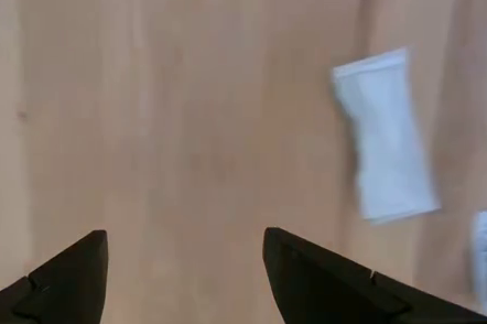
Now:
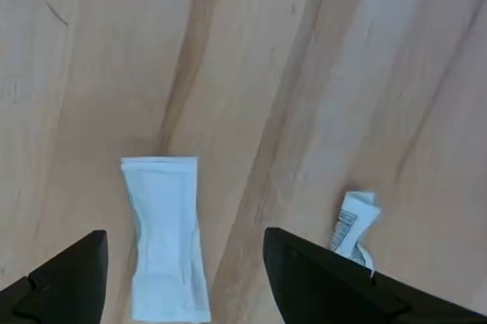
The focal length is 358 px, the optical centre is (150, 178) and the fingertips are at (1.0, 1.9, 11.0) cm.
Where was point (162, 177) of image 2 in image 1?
[376, 74]
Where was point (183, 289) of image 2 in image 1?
[408, 178]
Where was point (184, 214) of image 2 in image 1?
[400, 103]
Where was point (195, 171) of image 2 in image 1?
[405, 60]
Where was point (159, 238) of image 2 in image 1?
[379, 133]
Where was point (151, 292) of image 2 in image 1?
[378, 187]
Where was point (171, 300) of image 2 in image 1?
[399, 192]
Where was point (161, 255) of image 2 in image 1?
[382, 149]
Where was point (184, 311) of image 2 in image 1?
[413, 200]
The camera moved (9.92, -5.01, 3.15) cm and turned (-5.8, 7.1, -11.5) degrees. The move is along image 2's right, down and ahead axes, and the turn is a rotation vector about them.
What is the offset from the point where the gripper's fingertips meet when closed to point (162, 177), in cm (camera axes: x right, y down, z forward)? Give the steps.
Same point in image 1: (376, 74)
Lens distortion: small
Corrected for the turn = (376, 74) rotated by (5.8, -7.1, 11.5) degrees = (342, 84)
Disparity in x = 342 − 162 = 180 px
Pixels from centre = 342 − 150 = 192 px
Depth = (focal length × move right − pixels from centre × move ahead) ÷ disparity = (358 × 9.92 − 192 × 3.15) ÷ 180 = (3551.36 − 604.8) ÷ 180 = 2946.56 ÷ 180 = 16.4 cm
Right of the camera = (x − centre x) × depth ÷ focal length = (162 − 150) × 16.4 ÷ 358 = 0.5 cm
Down from the camera = (y − centre y) × depth ÷ focal length = (177 − 178) × 16.4 ÷ 358 = 0.0 cm
Offset = (right, down, depth) − fingertips = (0.5, 0.0, 16.4) − (1.0, 1.9, 11.0) = (-0.5, -1.9, 5.4) cm
Between the fingers? no
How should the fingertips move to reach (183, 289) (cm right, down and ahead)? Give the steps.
Same point in image 1: (408, 178)
Lens distortion: small
Corrected for the turn = (408, 178) rotated by (5.8, -7.1, 11.5) degrees = (344, 187)
Disparity in x = 344 − 183 = 161 px
Pixels from centre = 344 − 150 = 194 px
Depth = (focal length × move right − pixels from centre × move ahead) ÷ disparity = (358 × 9.92 − 194 × 3.15) ÷ 161 = (3551.36 − 611.1) ÷ 161 = 2940.26 ÷ 161 = 18.3 cm
Right of the camera = (x − centre x) × depth ÷ focal length = (183 − 150) × 18.3 ÷ 358 = 1.7 cm
Down from the camera = (y − centre y) × depth ÷ focal length = (289 − 178) × 18.3 ÷ 358 = 5.7 cm
Offset = (right, down, depth) − fingertips = (1.7, 5.7, 18.3) − (1.0, 1.9, 11.0) = (0.7, 3.8, 7.3) cm
Between the fingers? no
